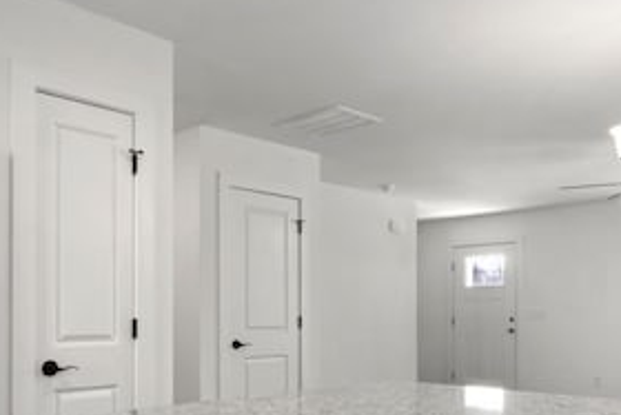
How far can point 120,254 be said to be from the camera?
2935 millimetres

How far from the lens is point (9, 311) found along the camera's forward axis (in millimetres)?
2524

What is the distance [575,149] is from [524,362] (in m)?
3.52

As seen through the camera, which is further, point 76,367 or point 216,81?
point 216,81

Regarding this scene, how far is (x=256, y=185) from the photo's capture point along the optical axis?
5.05 meters

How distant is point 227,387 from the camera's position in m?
4.64

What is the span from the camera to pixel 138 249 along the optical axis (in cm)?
301

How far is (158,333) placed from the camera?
303 cm

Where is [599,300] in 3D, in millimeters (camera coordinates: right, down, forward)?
(3265, 1078, 7335)

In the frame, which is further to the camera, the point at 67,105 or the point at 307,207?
the point at 307,207

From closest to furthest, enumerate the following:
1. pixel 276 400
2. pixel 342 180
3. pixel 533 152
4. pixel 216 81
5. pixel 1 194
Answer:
1. pixel 276 400
2. pixel 1 194
3. pixel 216 81
4. pixel 533 152
5. pixel 342 180

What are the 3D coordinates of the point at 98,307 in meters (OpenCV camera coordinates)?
(-0.93, 0.44, 2.82)

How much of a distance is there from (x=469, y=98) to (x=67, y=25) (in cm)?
232

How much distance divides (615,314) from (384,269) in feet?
8.58

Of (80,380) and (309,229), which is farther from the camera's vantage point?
(309,229)

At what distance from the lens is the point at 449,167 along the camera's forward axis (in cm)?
593

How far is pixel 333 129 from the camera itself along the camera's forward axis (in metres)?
4.76

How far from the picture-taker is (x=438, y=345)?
8.75 meters

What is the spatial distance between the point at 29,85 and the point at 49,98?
0.34 feet

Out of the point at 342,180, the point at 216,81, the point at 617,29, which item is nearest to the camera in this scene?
the point at 617,29

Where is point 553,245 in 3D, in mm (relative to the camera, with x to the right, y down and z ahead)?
(2876, 481, 7795)

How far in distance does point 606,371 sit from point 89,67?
648 centimetres

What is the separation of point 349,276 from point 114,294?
13.6 ft
